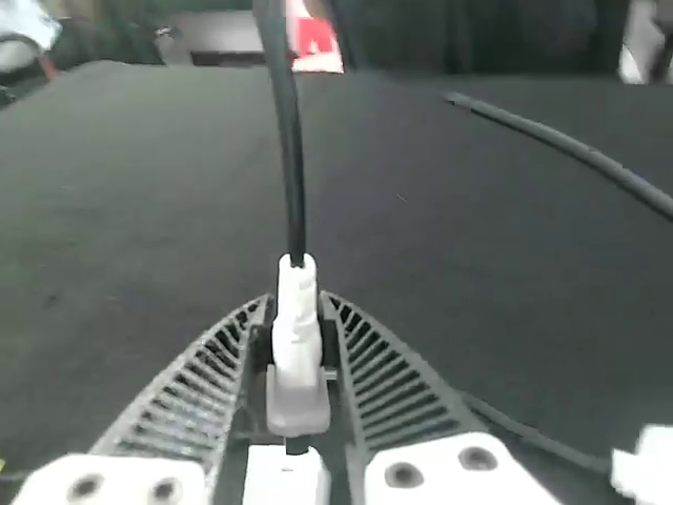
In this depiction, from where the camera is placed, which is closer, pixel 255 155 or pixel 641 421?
pixel 641 421

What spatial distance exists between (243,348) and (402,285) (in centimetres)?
14.4

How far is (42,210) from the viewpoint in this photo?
0.383 m

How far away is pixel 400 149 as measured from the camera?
345 millimetres

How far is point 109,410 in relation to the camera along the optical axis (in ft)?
0.719

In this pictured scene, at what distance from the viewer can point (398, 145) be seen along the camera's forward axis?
34.9 centimetres

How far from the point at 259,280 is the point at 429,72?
1.176 feet

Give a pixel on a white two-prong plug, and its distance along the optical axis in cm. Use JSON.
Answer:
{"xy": [296, 352], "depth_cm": 11.7}

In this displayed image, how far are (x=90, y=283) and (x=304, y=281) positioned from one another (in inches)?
8.96

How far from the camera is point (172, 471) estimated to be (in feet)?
0.242

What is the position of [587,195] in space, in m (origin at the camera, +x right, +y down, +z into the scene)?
(0.143, -0.028, 0.268)

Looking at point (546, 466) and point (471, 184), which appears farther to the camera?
point (471, 184)

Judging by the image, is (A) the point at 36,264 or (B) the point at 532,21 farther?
(B) the point at 532,21

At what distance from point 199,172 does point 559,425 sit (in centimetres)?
30.5

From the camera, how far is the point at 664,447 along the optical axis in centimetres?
14.6

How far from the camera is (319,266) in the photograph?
0.869 feet

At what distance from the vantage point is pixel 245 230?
0.305 meters

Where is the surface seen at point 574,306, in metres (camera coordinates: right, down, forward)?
(0.108, 0.027, 0.212)
